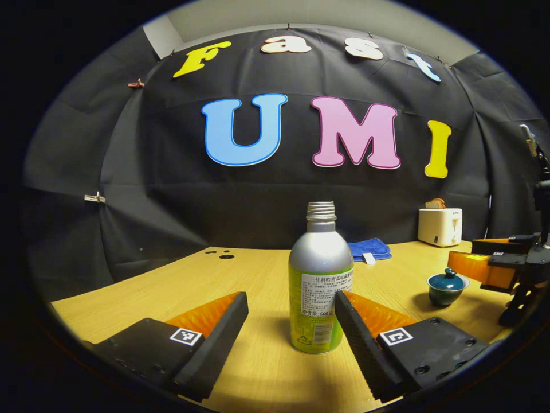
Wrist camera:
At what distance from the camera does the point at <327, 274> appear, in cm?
13.6 centimetres.
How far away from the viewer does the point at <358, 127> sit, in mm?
558 millimetres.
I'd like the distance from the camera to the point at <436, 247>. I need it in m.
0.499 metres.
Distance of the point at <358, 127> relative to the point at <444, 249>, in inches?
24.8 inches.
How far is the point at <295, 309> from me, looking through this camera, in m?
0.150 metres.
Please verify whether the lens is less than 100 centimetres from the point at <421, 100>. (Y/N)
Y.
